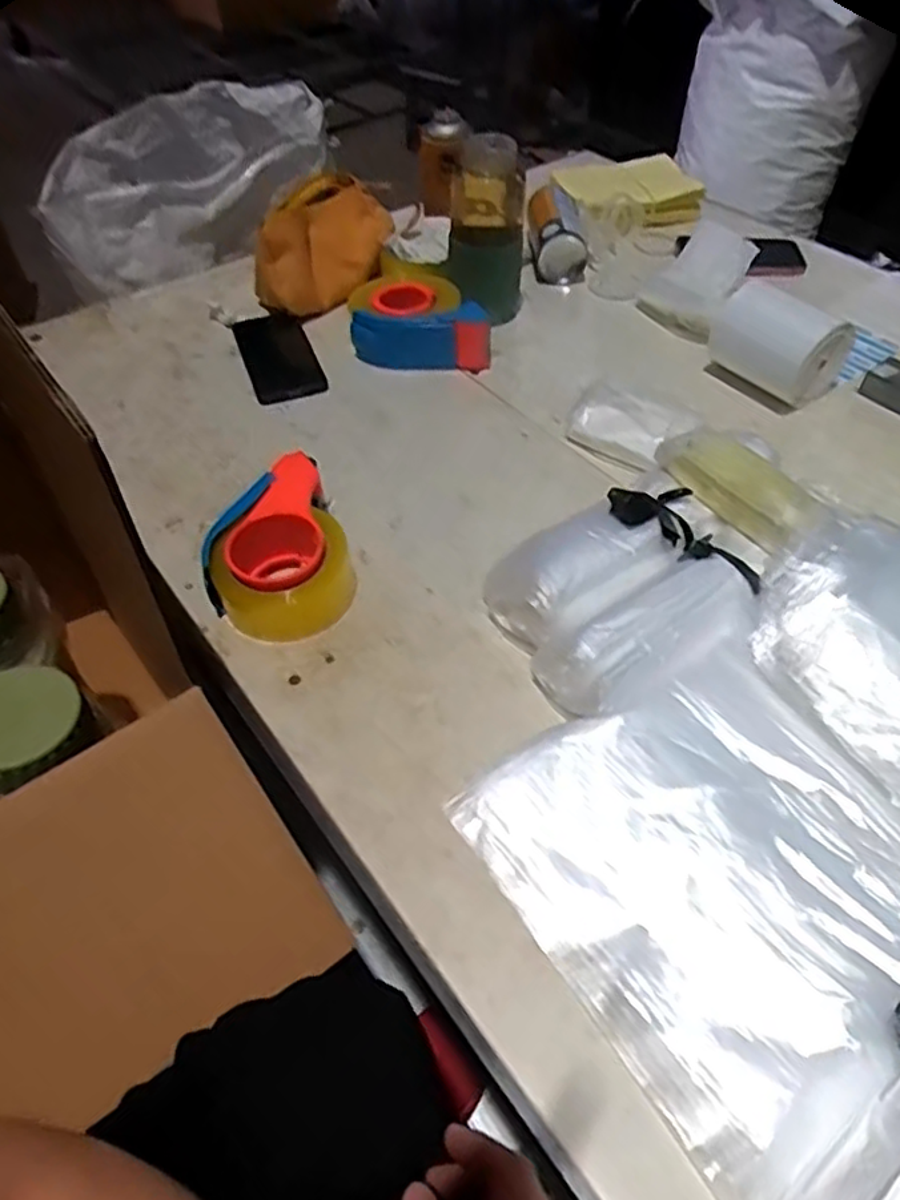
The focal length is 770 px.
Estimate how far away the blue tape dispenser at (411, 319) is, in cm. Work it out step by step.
Edges: (349, 323), (491, 327)
Physical span ≈ 16.4 cm
Span in the image = √((491 − 349)² + (327 − 323)²) = 142 px
Distance = focal length × physical span / span in the image = 770 × 16.4 / 142 = 88.9 cm
